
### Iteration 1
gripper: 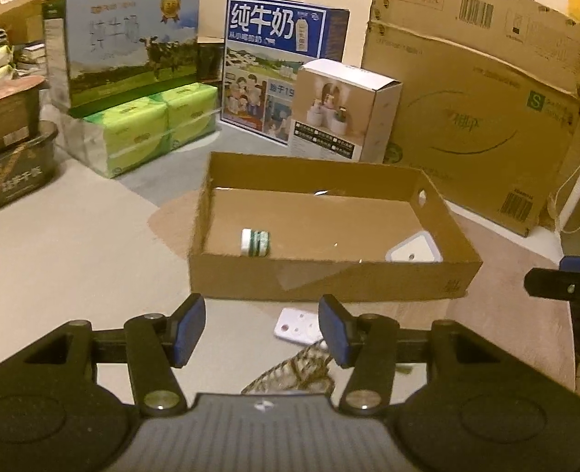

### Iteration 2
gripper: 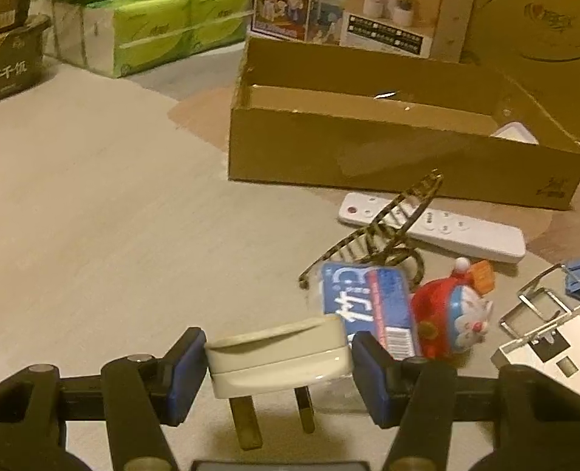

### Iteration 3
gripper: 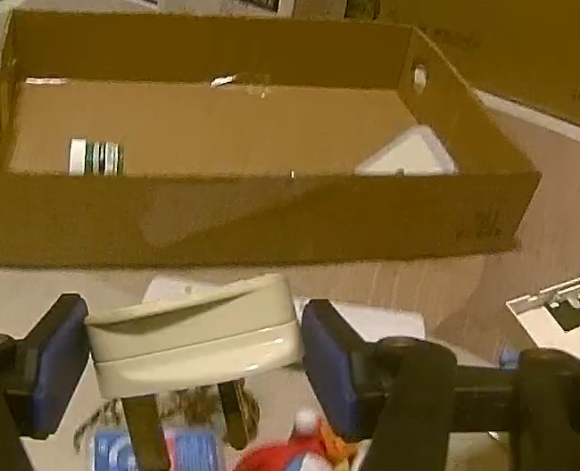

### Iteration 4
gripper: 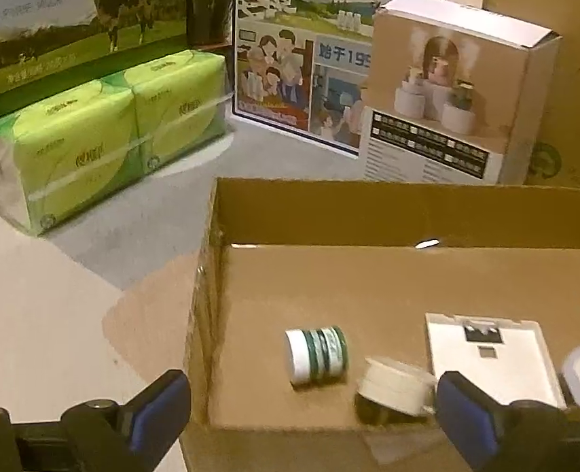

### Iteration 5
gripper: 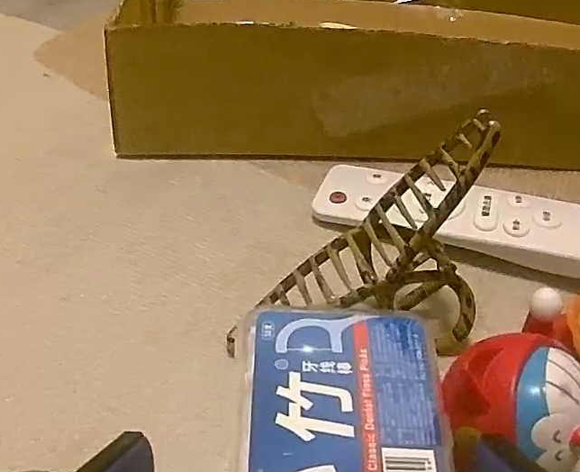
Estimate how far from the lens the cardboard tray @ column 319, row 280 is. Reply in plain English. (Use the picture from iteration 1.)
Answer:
Around 347 millimetres.

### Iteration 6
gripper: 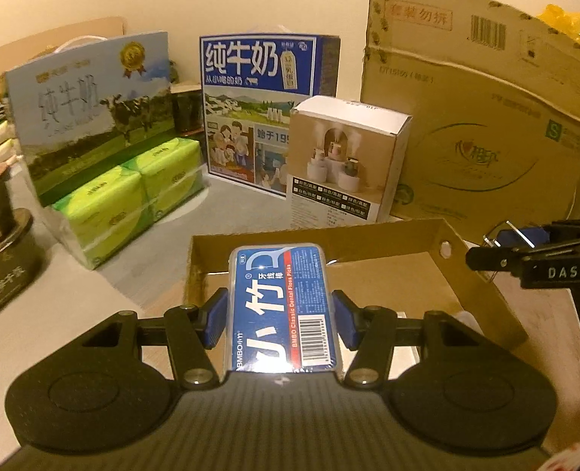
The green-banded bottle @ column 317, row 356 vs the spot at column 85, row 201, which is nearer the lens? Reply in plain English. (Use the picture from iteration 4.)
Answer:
Pretty sure it's the green-banded bottle @ column 317, row 356.
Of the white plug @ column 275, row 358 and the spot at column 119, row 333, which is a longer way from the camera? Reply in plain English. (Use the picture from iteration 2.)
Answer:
The spot at column 119, row 333 is farther.
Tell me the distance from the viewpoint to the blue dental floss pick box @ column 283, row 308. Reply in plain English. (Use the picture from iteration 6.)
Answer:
Close to 132 millimetres.
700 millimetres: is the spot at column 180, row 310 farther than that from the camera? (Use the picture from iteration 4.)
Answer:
no
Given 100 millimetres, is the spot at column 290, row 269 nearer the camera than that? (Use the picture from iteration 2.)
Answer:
no
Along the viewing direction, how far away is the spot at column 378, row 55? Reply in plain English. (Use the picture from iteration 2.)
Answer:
The camera is 503 millimetres from the spot at column 378, row 55.
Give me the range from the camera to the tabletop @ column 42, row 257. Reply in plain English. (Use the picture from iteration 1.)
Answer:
The depth is 347 millimetres.
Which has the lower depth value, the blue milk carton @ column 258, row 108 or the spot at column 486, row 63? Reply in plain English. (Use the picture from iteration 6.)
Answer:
The spot at column 486, row 63 is in front.
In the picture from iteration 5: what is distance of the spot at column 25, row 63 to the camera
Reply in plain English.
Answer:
Estimated at 377 millimetres.
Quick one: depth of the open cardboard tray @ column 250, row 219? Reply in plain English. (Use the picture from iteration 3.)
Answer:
It's about 355 millimetres away.
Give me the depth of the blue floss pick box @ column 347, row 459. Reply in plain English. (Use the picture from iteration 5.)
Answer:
The depth is 151 millimetres.
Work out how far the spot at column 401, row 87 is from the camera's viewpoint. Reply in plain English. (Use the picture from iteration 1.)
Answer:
I'd say 520 millimetres.
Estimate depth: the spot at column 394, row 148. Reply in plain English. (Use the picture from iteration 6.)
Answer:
Somewhere near 280 millimetres.
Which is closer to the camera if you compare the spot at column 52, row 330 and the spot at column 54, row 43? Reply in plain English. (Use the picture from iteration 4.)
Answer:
The spot at column 52, row 330.
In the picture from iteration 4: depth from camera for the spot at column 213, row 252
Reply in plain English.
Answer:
It's 331 millimetres away.
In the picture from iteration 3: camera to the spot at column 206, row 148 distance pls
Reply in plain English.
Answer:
Maybe 464 millimetres.
